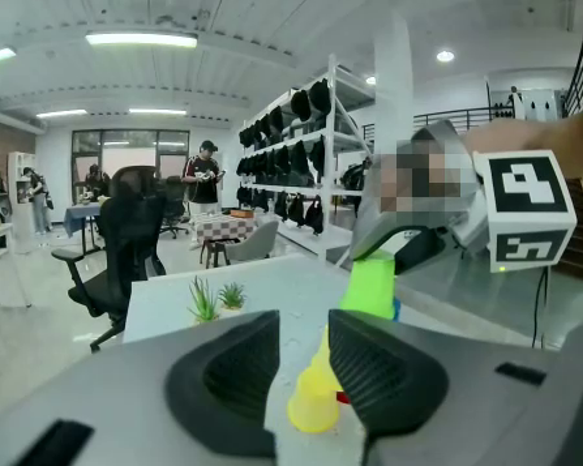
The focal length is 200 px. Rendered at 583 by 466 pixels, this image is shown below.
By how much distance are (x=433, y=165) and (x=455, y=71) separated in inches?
297.41

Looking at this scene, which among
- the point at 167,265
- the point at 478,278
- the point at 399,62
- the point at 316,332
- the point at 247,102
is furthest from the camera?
the point at 247,102

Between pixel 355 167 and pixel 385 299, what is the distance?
1.639m

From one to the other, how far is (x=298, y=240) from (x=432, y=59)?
6.307 metres

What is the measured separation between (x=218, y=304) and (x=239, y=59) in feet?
10.726

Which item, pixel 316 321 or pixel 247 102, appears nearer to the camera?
pixel 316 321

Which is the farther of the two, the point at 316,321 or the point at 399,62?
the point at 399,62

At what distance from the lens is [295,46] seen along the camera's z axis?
1.919 meters

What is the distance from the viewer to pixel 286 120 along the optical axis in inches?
73.39

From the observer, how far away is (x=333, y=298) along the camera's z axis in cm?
53.5

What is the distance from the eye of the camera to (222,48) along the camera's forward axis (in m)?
1.708

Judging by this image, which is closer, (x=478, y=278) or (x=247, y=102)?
(x=478, y=278)

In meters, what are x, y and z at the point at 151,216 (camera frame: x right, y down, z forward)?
(-0.800, -0.084, 1.001)

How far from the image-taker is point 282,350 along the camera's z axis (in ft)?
1.169

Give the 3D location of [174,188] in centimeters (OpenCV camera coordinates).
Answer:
(-242.1, -87.5, 366.4)

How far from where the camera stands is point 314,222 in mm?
1341

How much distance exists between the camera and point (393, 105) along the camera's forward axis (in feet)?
3.871

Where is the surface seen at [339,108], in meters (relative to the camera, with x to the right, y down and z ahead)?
(0.332, -0.862, 1.187)

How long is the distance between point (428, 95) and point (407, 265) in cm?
792.1

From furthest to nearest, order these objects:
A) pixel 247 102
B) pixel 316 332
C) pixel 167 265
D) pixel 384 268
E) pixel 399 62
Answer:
pixel 247 102 > pixel 167 265 > pixel 399 62 > pixel 316 332 > pixel 384 268

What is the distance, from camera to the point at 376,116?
131.2 cm

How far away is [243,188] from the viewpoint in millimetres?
2753

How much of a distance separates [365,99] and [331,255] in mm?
1675
